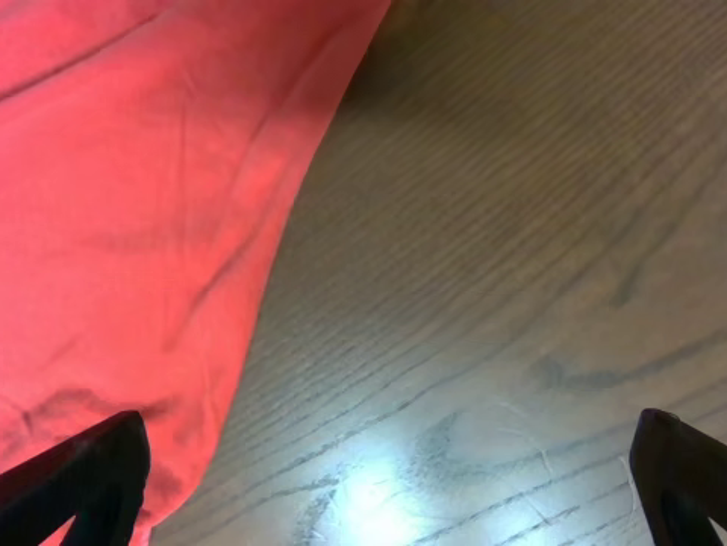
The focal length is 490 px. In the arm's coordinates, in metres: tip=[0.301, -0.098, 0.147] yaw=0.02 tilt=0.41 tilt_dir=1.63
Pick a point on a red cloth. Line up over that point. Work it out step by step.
Red cloth: pixel (115, 119)
Spot straight below the gripper: (392, 332)
Offset right in the picture: about -0.142 m
Offset up in the picture: about 0.108 m
Picture right, in the arm's axes = (cos(yaw), sin(yaw)) = (cos(0.02), sin(0.02)) = (1.000, 0.020)
Picture up, in the arm's axes = (-sin(yaw), cos(yaw)) = (-0.020, 1.000)
Move = offset right * picture right + offset up * picture up = -0.142 * (1.000, 0.020) + 0.108 * (-0.020, 1.000) = (-0.144, 0.105) m
New position = tip + move = (0.301, -0.098) + (-0.144, 0.105) = (0.157, 0.007) m
Length of the move = sqrt((-0.144)^2 + 0.105^2) = 0.178 m
Lined up to begin with (within 0.02 m)? 0.178 >= 0.02, so no
